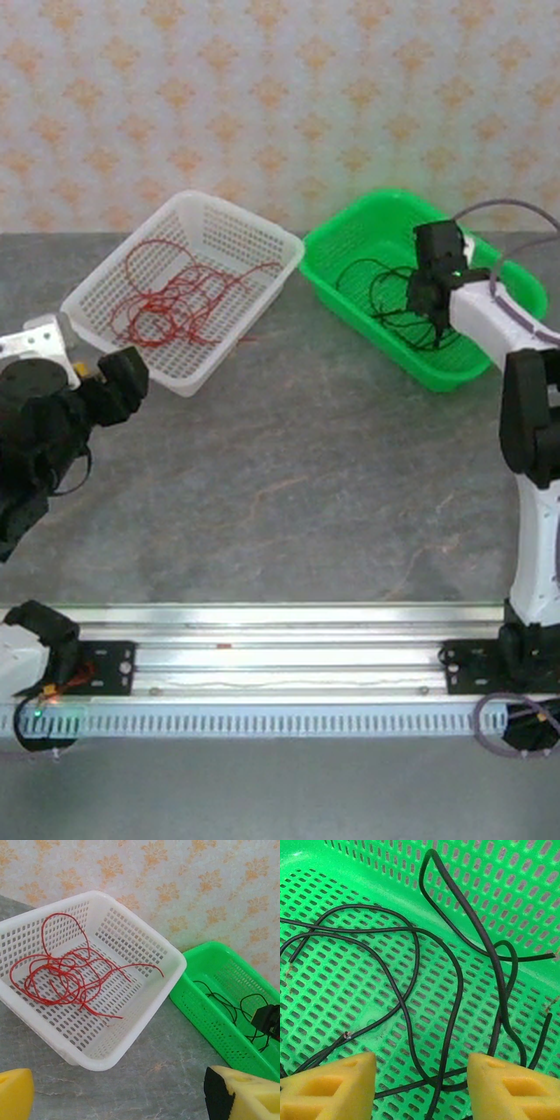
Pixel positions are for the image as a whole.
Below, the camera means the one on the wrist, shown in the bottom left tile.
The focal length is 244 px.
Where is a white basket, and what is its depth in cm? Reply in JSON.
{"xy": [124, 1044], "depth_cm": 32.5}
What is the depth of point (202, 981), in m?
0.679
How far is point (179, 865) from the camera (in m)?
0.513
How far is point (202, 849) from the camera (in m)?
0.489
